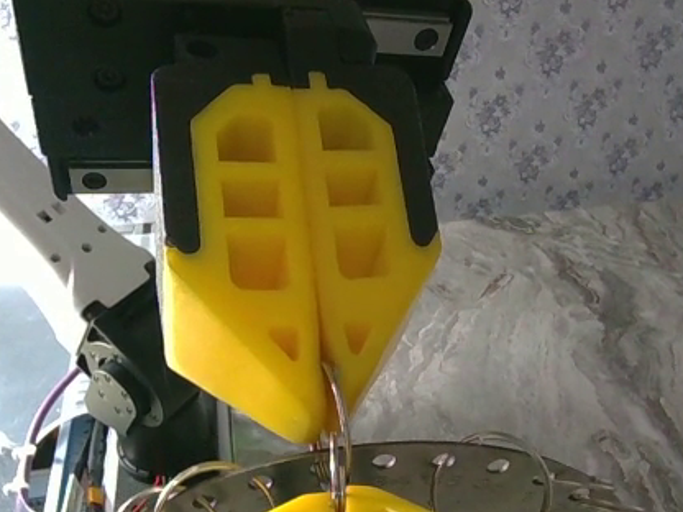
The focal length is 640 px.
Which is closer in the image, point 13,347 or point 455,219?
point 13,347

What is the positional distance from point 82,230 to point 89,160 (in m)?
0.24

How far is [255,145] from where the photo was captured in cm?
12.2

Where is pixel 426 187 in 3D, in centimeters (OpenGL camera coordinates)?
(1.6, 1.3, -12.4)

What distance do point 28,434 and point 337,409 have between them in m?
0.44

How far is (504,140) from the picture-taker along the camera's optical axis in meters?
0.73

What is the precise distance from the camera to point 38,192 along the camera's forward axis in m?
0.38

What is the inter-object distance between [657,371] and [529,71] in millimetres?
339

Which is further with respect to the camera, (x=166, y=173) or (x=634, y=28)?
(x=634, y=28)

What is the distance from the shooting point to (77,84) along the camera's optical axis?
0.452 ft

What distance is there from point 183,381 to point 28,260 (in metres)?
0.12

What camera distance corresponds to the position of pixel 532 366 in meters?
0.53

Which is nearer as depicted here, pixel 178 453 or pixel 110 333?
pixel 110 333

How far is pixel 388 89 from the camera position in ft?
0.43

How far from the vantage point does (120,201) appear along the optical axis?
0.68 meters

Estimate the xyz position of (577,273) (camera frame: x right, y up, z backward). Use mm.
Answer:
(234, -18, -639)

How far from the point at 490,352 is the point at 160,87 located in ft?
1.55

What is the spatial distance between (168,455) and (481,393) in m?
0.25

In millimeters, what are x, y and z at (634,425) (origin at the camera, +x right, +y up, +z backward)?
(223, -130, -485)

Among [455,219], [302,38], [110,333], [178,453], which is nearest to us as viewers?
[302,38]

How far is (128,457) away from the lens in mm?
421

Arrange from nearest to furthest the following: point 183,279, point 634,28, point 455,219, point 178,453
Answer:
point 183,279 < point 178,453 < point 634,28 < point 455,219

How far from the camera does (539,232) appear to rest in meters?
0.70
